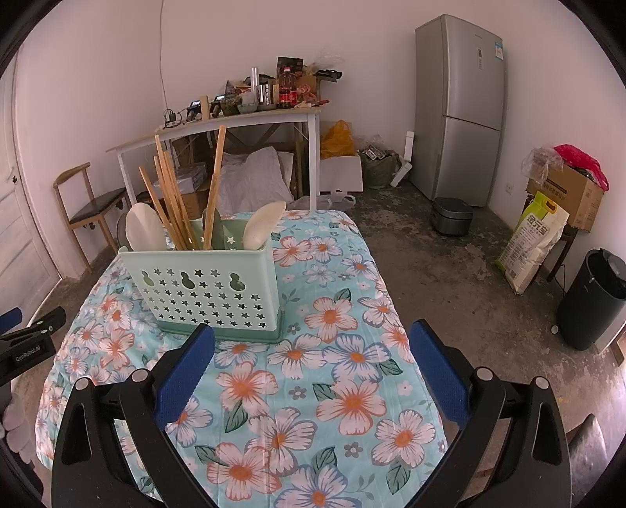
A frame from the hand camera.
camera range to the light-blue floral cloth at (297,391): 23 cm
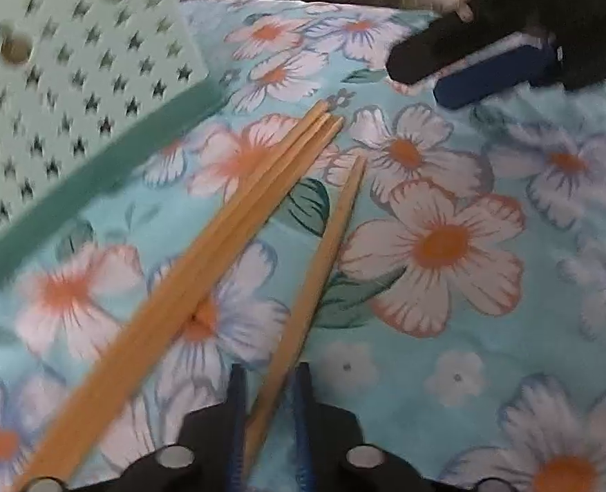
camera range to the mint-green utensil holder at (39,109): 18 cm
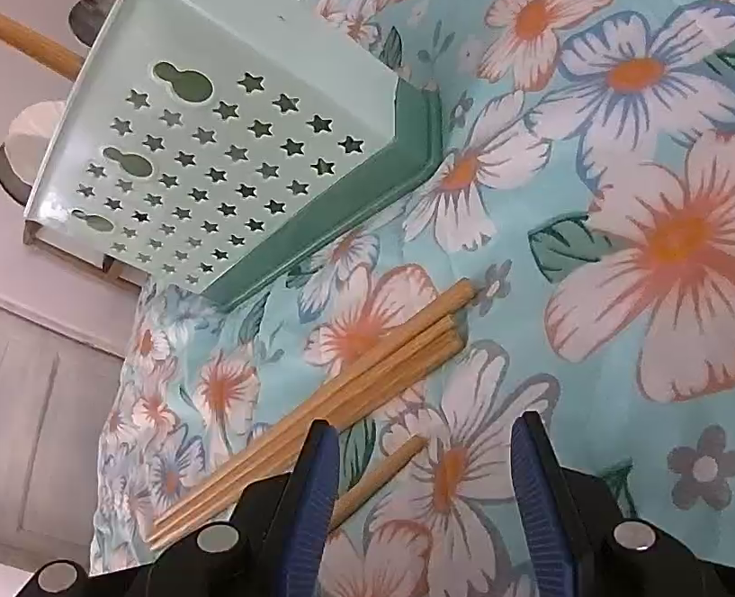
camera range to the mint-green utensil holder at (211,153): 23 cm
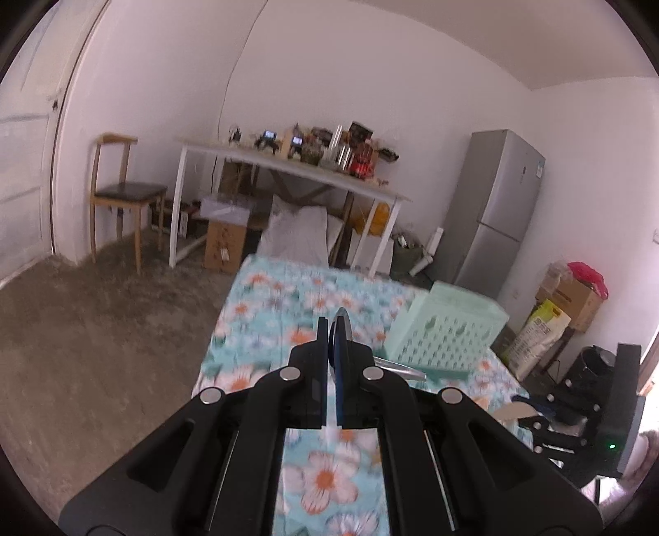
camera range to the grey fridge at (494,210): 182 cm
